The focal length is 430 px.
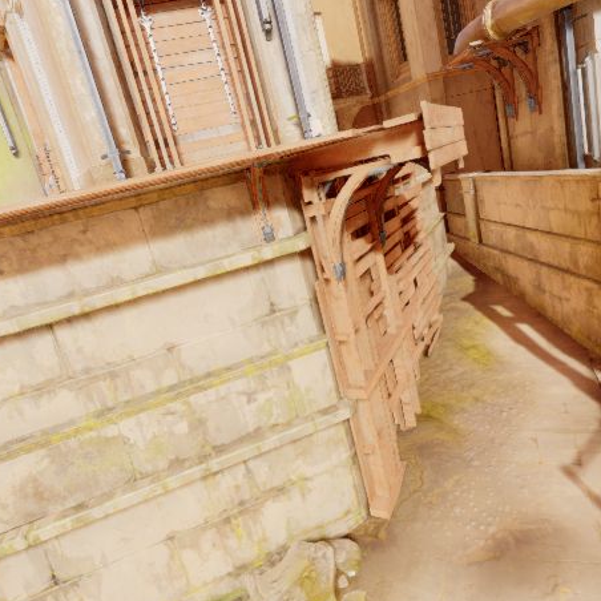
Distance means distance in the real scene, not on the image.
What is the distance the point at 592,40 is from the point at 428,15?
9.65m

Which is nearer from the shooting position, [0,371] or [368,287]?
[0,371]

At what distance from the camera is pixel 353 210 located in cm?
573

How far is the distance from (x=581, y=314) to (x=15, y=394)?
346 inches

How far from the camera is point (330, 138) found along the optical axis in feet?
12.9

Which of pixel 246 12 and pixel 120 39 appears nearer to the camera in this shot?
pixel 120 39

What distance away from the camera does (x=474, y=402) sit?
7.34 meters

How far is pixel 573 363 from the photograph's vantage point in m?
7.63

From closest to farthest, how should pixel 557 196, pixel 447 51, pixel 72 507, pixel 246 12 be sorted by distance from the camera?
pixel 72 507 < pixel 246 12 < pixel 557 196 < pixel 447 51

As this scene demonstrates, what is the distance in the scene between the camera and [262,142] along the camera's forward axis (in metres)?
6.41

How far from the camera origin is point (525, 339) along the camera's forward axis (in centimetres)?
859

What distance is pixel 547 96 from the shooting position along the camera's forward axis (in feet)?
25.7

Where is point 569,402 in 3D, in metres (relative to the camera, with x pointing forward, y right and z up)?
(6.77, 4.24, -1.58)

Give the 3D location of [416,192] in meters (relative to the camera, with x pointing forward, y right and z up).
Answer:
(8.74, 2.43, 2.28)

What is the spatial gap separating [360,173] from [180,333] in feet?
8.66

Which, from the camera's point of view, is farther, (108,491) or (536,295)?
(536,295)

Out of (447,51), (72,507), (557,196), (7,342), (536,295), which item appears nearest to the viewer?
(7,342)

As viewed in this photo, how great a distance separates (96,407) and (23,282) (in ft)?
4.96

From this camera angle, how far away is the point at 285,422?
5308 millimetres

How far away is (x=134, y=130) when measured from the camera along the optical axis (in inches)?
234

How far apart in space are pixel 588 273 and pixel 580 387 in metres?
1.96

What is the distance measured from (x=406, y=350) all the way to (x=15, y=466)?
541 cm

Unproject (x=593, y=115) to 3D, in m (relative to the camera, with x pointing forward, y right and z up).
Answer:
(6.99, 4.99, 3.17)
